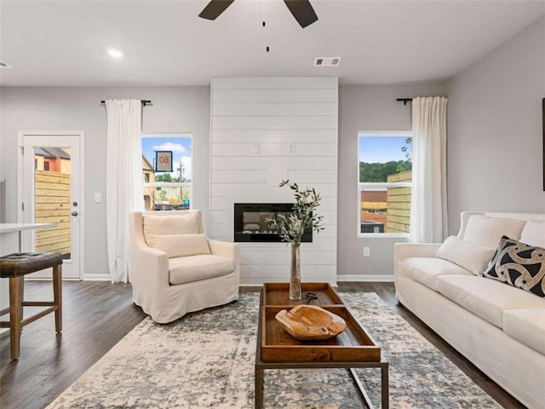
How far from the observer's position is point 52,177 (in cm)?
425

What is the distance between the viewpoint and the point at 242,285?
12.8 ft

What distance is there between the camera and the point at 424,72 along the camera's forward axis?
3779 mm

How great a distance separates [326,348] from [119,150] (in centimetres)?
385

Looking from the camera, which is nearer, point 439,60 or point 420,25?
point 420,25

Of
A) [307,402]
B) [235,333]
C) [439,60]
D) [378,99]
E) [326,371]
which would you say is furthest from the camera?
[378,99]

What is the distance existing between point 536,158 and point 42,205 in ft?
18.6

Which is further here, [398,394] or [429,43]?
[429,43]

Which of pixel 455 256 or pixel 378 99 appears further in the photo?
pixel 378 99

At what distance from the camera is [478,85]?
3.46 m

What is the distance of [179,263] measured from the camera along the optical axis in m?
2.88

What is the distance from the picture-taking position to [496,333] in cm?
176

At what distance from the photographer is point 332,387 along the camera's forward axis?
1737 millimetres

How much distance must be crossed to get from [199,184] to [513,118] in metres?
3.58

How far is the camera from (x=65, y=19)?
2676 millimetres

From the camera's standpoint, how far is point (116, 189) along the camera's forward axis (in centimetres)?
412

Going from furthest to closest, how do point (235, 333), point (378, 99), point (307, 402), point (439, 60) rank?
point (378, 99)
point (439, 60)
point (235, 333)
point (307, 402)

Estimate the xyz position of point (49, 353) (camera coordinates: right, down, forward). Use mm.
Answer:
(-1554, 1037, 2150)

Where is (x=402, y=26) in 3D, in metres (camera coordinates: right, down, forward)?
(1.17, -1.60, 2.77)

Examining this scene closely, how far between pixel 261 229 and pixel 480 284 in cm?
248

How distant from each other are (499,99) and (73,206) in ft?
17.3

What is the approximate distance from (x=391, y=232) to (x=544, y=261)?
7.81 feet

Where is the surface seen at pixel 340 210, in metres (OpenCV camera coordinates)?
(0.92, 0.09, 4.19)
